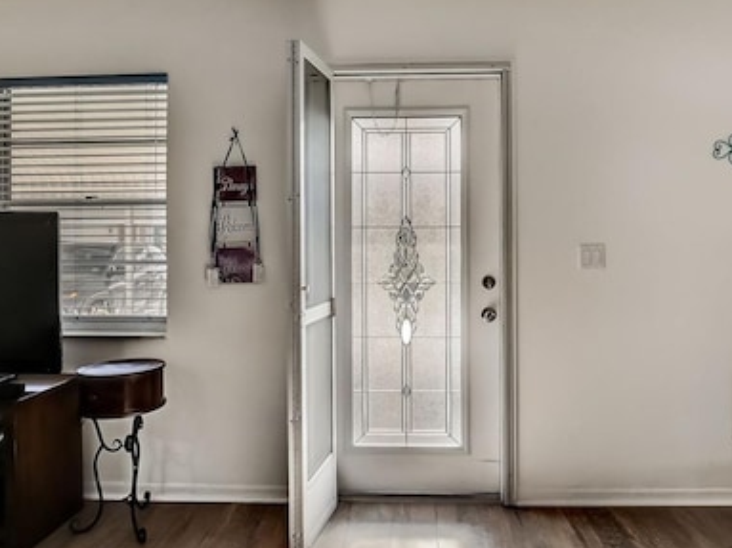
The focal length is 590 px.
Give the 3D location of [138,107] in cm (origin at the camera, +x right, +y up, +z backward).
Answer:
(-111, 82, -287)

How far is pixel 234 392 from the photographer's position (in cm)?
292

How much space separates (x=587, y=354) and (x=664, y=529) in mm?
784

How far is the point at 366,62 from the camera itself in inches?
108

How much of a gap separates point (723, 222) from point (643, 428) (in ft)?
3.43

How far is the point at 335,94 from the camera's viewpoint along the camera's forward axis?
2819 millimetres

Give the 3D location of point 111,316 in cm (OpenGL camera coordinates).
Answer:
(-124, -20, -295)

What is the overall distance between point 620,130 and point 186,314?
7.38ft

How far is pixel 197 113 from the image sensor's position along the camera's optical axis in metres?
2.84

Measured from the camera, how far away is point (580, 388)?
9.21 feet

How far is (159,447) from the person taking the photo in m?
2.96

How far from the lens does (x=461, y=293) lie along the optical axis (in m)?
2.87

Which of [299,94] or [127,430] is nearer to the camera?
[299,94]

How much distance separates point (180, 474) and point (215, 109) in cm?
177

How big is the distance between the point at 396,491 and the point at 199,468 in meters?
0.96

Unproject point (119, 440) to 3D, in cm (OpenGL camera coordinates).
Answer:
(-119, -80, -298)

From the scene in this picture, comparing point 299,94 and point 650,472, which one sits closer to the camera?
point 299,94

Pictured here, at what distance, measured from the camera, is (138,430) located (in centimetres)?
280

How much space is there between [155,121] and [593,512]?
2762mm

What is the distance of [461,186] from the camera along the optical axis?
282 cm
